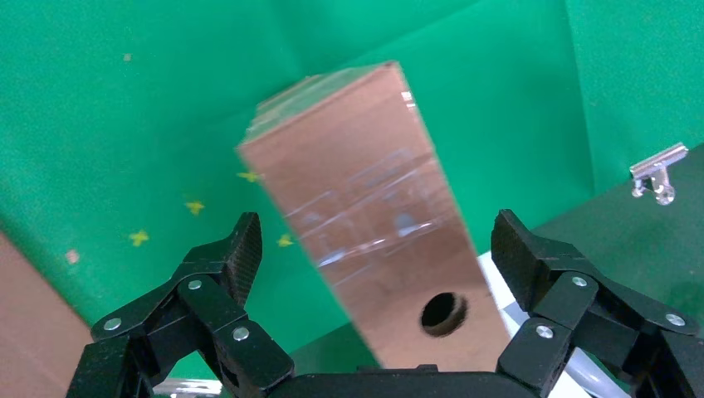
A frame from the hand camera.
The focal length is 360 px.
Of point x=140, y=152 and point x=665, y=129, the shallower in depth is point x=140, y=152.
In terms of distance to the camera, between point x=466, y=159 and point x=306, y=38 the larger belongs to point x=466, y=159.
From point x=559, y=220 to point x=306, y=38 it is 37.4 centimetres.
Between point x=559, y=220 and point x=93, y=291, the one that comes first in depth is point x=93, y=291.
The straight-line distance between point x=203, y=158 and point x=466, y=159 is 26.6 centimetres.
